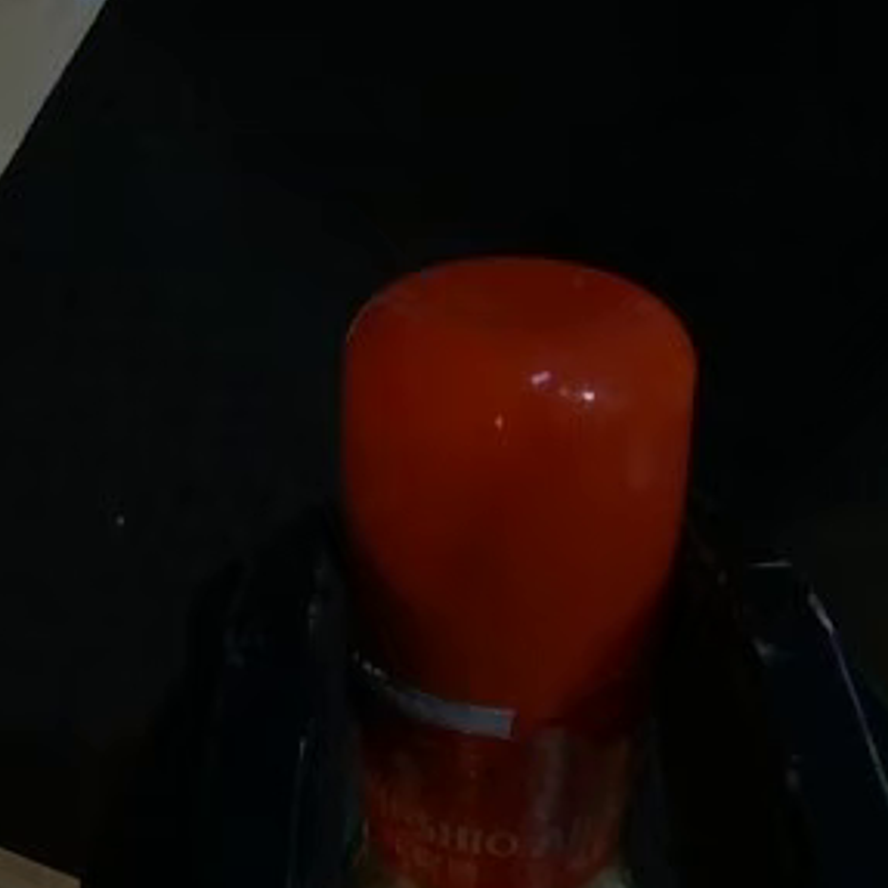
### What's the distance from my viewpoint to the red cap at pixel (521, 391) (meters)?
0.079 meters

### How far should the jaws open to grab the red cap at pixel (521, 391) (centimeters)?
2.4 centimeters

